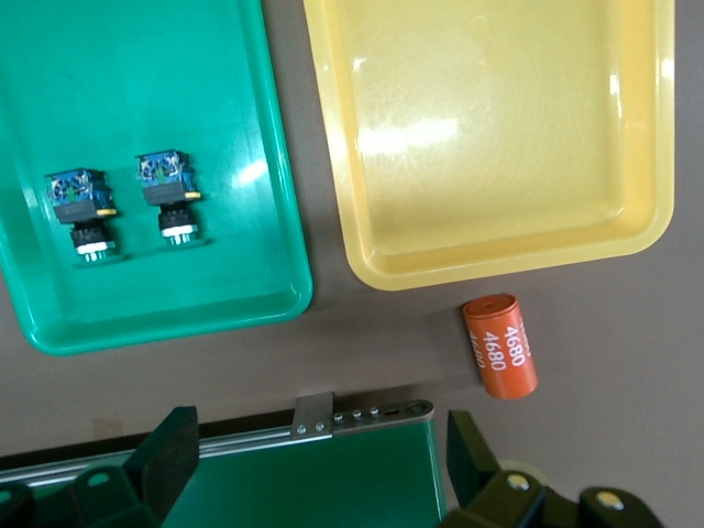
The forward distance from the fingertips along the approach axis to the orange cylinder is 7 inches.
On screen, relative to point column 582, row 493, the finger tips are higher.
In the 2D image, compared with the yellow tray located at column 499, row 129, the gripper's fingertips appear lower.
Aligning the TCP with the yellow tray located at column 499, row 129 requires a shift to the right.
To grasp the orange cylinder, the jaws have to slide right.
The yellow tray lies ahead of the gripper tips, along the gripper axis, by 8 inches.
